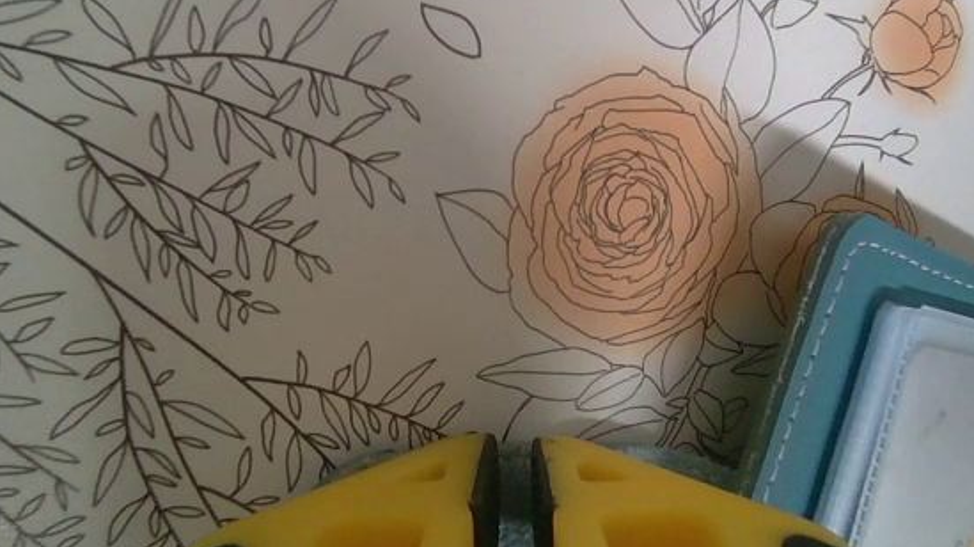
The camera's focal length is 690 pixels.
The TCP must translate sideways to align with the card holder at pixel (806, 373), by 3.9 cm right.
